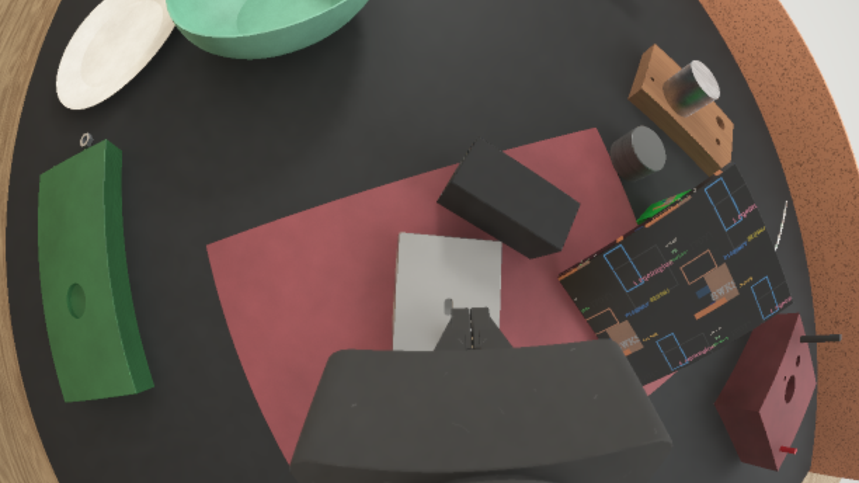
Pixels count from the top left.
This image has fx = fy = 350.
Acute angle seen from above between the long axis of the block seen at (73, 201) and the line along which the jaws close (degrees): 73°
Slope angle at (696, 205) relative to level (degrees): 47°
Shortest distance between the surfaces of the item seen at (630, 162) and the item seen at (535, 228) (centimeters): 9.4 cm
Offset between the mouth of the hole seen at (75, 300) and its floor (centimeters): 0.6 cm
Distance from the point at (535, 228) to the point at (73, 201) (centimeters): 36.8 cm
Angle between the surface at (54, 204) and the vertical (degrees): 90°
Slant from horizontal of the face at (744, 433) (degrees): 90°
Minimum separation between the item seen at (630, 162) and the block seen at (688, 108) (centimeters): 5.4 cm
